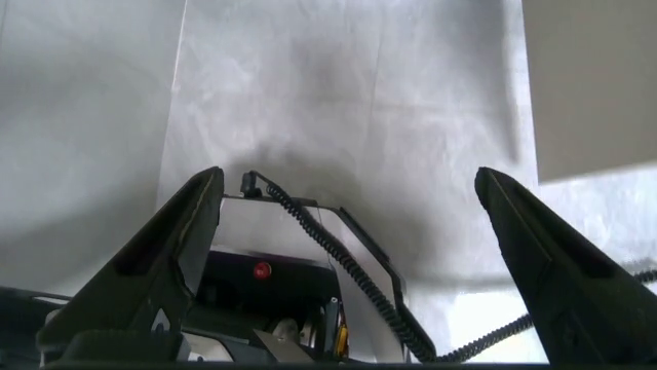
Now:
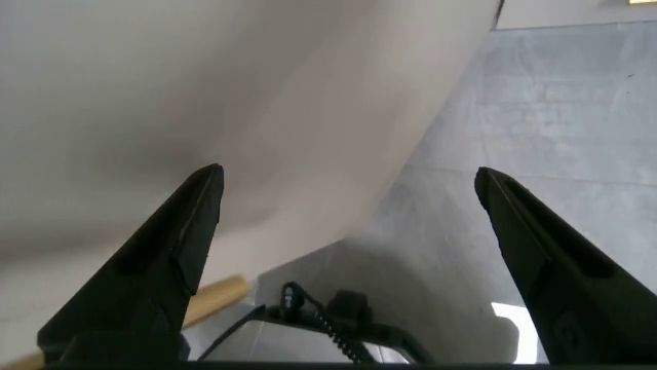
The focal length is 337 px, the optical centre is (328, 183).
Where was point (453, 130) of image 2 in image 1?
[476, 61]
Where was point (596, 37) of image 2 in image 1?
out of view
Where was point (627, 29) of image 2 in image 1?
out of view
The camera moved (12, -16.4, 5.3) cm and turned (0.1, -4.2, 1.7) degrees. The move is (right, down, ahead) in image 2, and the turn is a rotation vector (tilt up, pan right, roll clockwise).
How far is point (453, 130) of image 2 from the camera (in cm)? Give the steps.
Match in image 1: (476, 61)
Lens distortion: small
Without the rotation = (476, 61) rotated by (-0.1, 4.2, -1.7) degrees = (503, 52)
Disparity in y = 52 - 130 = -78 px
Pixels from centre = 52 - 183 = -131 px
Depth = (focal length * move down - pixels from centre * move ahead) / disparity = (337 * (-16.4) - (-131) * 5.3) / (-78) = (-5526.8 - (-694.3)) / (-78) = -4832.5 / (-78) = 62.0 cm
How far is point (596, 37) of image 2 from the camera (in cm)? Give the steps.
Match in image 1: out of view, so can't triangulate
Estimated depth ~ 57.1 cm
